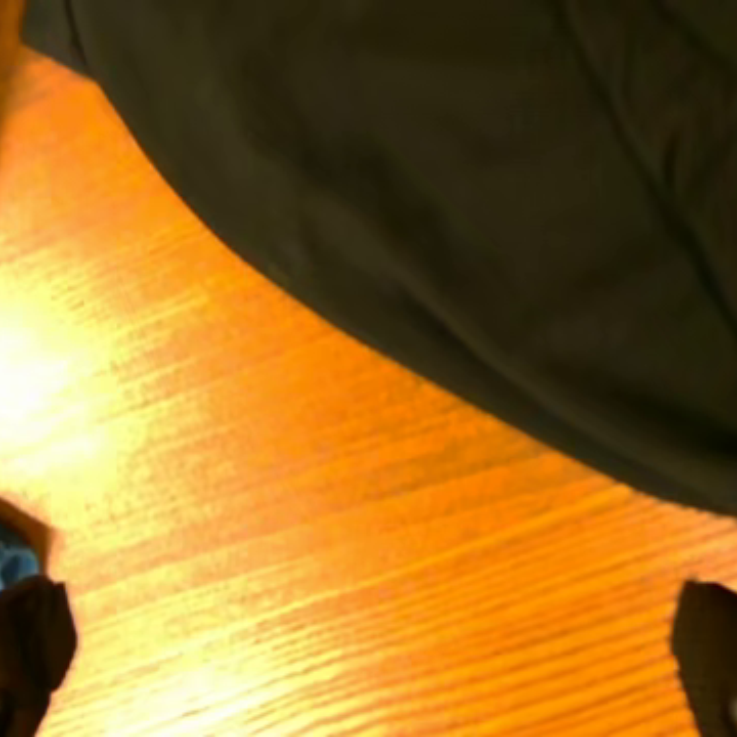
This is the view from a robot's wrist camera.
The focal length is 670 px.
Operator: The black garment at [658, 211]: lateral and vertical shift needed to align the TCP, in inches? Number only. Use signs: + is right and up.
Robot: (3.9, 0.9)
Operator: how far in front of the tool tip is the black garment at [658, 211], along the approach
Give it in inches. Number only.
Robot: 6.5
